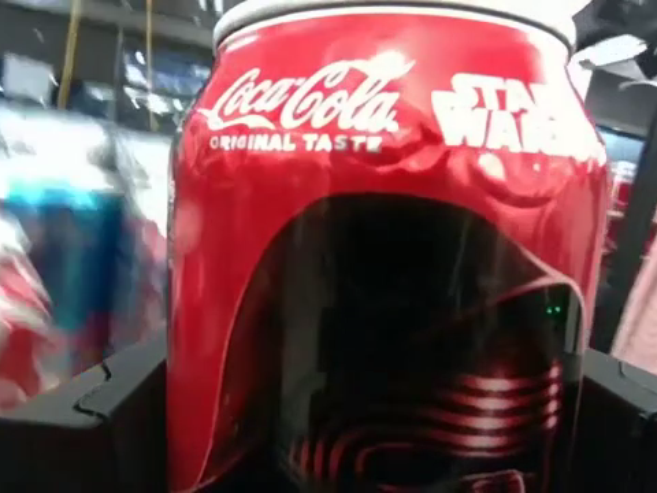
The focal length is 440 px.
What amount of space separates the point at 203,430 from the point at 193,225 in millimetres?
29

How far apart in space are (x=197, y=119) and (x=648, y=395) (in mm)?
77

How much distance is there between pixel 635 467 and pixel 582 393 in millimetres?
11

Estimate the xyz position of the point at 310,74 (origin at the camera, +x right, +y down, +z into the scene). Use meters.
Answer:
(-0.003, -0.023, 0.060)

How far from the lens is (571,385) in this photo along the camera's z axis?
6.4 centimetres

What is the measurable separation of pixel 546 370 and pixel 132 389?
0.192 feet

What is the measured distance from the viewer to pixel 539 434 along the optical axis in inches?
2.43

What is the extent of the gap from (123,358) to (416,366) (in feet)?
0.16

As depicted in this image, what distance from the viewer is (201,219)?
61 mm

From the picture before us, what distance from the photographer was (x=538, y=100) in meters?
0.06

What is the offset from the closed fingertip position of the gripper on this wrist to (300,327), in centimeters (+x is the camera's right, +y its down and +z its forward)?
(-0.7, -1.0, -5.2)

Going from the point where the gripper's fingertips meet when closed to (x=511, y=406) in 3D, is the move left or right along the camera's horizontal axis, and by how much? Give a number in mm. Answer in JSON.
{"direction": "right", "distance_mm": 20}

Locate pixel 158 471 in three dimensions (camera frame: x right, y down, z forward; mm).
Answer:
(-27, 35, 67)

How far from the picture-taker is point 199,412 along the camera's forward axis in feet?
0.20

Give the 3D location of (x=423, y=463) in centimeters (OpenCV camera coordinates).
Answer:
(1.2, 2.8, 5.8)

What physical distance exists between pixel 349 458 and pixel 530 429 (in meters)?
0.03

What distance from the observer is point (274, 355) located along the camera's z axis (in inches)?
2.29

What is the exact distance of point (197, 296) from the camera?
0.201 feet

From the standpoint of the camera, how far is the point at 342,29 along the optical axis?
0.06 m

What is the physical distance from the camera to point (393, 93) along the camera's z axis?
0.06 meters

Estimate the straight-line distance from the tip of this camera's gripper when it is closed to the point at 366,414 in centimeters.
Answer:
5.2
